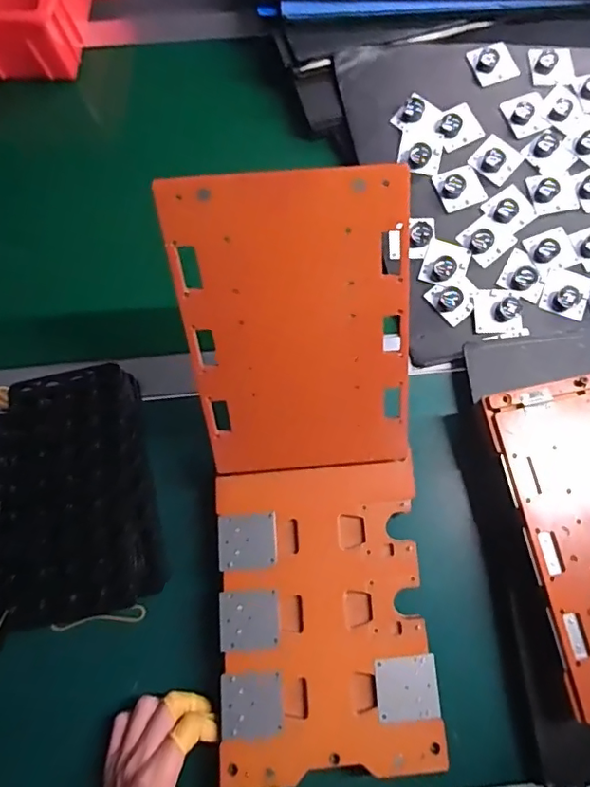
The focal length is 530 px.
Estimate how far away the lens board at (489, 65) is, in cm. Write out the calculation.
Edges: (473, 71), (512, 57)
Actual size ~ 4.7 cm
Size in the image = sqrt((512 - 473)**2 + (71 - 57)**2) = 41 px
Distance = focal length * actual size / size in the image = 530 * 4.7 / 41 = 60.8 cm
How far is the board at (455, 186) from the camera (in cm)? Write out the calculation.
Edges: (438, 197), (480, 181)
Actual size ~ 4.7 cm
Size in the image = sqrt((480 - 438)**2 + (197 - 181)**2) = 45 px
Distance = focal length * actual size / size in the image = 530 * 4.7 / 45 = 55.4 cm
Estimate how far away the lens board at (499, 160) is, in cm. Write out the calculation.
Edges: (479, 146), (512, 174)
Actual size ~ 4.7 cm
Size in the image = sqrt((512 - 479)**2 + (174 - 146)**2) = 43 px
Distance = focal length * actual size / size in the image = 530 * 4.7 / 43 = 57.9 cm
